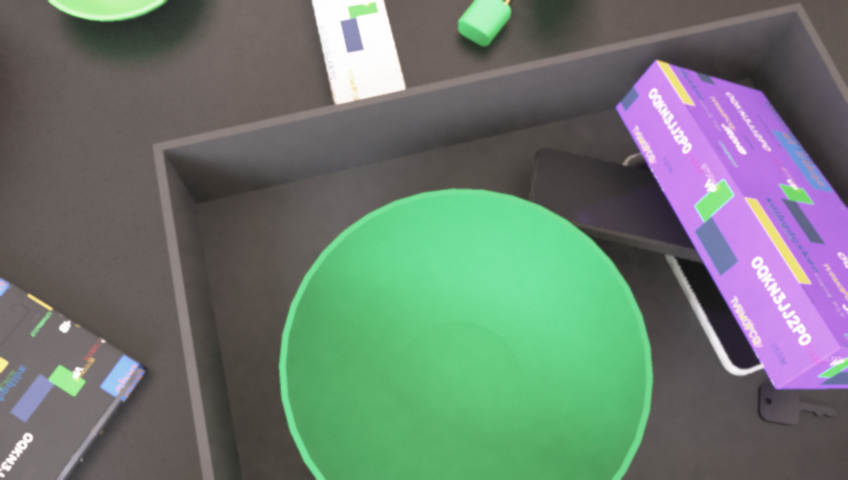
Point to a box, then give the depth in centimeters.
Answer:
(752, 217), 38.0 centimeters

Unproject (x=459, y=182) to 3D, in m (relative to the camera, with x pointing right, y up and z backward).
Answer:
(0.023, 0.038, -0.511)

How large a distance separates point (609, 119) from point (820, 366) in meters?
0.234

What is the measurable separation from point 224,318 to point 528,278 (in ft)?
0.611

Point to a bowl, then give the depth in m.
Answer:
[465, 348], 0.464 m

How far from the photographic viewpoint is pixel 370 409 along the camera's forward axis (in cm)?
44.5

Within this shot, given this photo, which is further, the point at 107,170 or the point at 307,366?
the point at 107,170

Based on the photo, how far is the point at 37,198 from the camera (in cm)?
50.7

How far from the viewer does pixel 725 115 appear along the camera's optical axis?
1.445ft

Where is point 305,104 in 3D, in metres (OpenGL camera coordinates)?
(-0.082, 0.094, -0.536)

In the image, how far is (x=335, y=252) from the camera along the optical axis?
1.378 ft

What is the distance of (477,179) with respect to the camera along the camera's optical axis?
1.681ft

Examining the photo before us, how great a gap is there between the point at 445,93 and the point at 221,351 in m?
0.205

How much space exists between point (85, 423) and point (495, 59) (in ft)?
1.162

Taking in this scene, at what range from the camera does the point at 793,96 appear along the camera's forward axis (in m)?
0.502

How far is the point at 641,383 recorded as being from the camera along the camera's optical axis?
0.396 meters

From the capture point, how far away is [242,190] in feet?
1.650

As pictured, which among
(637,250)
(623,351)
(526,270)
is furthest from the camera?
(637,250)

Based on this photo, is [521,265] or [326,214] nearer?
[521,265]
